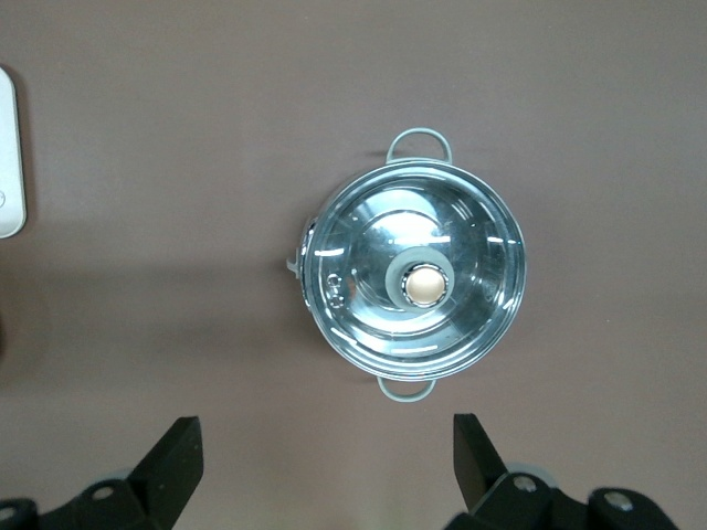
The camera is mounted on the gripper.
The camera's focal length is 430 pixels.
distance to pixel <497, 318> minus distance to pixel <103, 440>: -5.0 inches
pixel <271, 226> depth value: 22.8 inches
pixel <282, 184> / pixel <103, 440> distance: 17.8 inches
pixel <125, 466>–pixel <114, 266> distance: 11.6 inches
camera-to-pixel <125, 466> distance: 24.4 inches
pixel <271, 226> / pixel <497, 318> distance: 12.3 inches
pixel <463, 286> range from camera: 21.5 inches
